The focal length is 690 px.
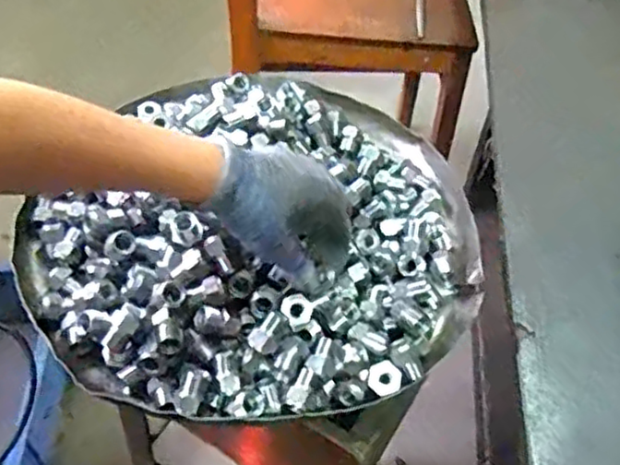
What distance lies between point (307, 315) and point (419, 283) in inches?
4.22

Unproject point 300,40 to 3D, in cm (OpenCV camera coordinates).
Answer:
(-1.5, -29.2, 105.1)

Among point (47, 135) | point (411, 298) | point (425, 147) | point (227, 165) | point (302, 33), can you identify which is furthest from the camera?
point (302, 33)

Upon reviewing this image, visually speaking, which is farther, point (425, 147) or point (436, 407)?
point (436, 407)

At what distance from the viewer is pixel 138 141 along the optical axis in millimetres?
391

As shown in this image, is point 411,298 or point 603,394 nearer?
point 603,394

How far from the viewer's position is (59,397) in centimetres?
103.6

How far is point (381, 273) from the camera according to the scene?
1.865 feet

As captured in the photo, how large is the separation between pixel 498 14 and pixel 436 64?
0.897 feet

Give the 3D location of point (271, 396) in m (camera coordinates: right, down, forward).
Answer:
(-0.027, 0.115, 0.479)

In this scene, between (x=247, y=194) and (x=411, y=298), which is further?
(x=411, y=298)

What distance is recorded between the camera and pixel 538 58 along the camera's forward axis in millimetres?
725

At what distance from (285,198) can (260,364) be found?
0.131 metres

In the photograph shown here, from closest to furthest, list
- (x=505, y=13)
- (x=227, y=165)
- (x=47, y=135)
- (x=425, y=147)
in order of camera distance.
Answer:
(x=47, y=135), (x=227, y=165), (x=425, y=147), (x=505, y=13)

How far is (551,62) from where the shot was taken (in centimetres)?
72.2

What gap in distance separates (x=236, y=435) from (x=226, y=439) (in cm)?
1.0

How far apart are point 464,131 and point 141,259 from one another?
68.3cm

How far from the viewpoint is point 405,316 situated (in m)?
0.527

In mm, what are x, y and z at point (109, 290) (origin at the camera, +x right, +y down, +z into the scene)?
(-151, 43, 514)

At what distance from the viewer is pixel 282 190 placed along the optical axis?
428mm

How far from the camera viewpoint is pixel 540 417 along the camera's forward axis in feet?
1.529

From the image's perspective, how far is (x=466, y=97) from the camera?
1062 millimetres

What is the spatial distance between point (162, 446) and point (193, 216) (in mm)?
652
